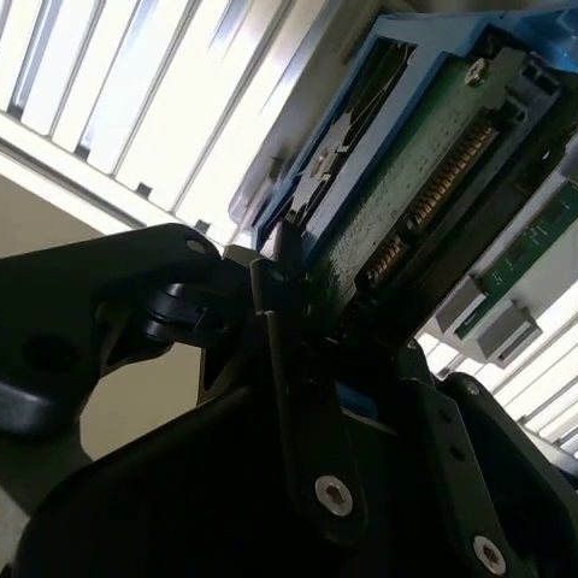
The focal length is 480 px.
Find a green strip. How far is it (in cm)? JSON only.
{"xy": [570, 201], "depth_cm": 25.4}
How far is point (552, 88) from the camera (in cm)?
8.9
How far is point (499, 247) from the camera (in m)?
0.28
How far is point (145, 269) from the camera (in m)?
0.10
